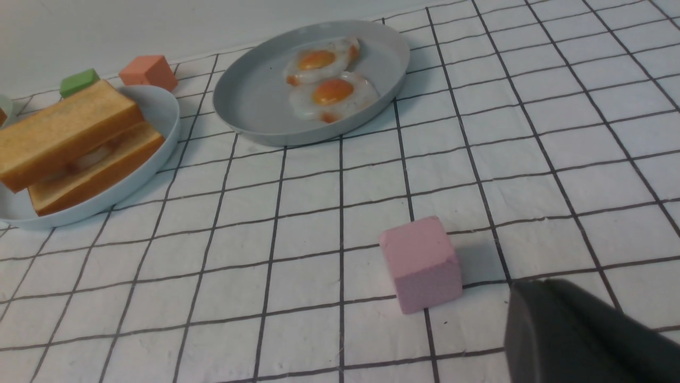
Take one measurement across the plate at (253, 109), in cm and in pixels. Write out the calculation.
Real size: about 18.3 cm
Edges: (218, 115), (409, 51)
Size in the image = sqrt((409 - 218)^2 + (115 - 51)^2) = 201 px
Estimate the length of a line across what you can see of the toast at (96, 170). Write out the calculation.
Real size: about 3.5 cm
Edges: (87, 153), (107, 188)
Size in the image = sqrt((107 - 87)^2 + (188 - 153)^2) = 40 px
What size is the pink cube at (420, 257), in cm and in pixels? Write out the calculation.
Real size: about 4.7 cm
Edges: (409, 223), (436, 304)
Size in the image = sqrt((436 - 409)^2 + (304 - 223)^2) = 85 px
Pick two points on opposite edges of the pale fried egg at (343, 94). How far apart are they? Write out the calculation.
Real size: about 7.4 cm
Edges: (293, 111), (372, 85)
Size in the image = sqrt((372 - 293)^2 + (111 - 85)^2) = 83 px
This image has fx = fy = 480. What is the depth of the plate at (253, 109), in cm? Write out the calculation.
Depth = focal length * real size / size in the image = 480 * 18.3 / 201 = 43.7 cm
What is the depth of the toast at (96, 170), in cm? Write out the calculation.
Depth = focal length * real size / size in the image = 480 * 3.5 / 40 = 42.0 cm
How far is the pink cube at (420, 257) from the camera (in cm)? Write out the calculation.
Depth = focal length * real size / size in the image = 480 * 4.7 / 85 = 26.5 cm
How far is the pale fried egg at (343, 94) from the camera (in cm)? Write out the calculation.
Depth = focal length * real size / size in the image = 480 * 7.4 / 83 = 42.8 cm
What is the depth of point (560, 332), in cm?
8.9
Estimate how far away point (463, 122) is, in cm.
37.7
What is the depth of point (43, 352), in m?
0.31
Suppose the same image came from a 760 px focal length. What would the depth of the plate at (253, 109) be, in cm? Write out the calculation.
Depth = focal length * real size / size in the image = 760 * 18.3 / 201 = 69.2 cm
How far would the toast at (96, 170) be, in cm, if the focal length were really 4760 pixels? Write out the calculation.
Depth = focal length * real size / size in the image = 4760 * 3.5 / 40 = 416.5 cm
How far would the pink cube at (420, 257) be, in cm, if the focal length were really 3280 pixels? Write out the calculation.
Depth = focal length * real size / size in the image = 3280 * 4.7 / 85 = 181.4 cm
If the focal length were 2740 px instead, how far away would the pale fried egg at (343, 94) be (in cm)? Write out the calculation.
Depth = focal length * real size / size in the image = 2740 * 7.4 / 83 = 244.3 cm
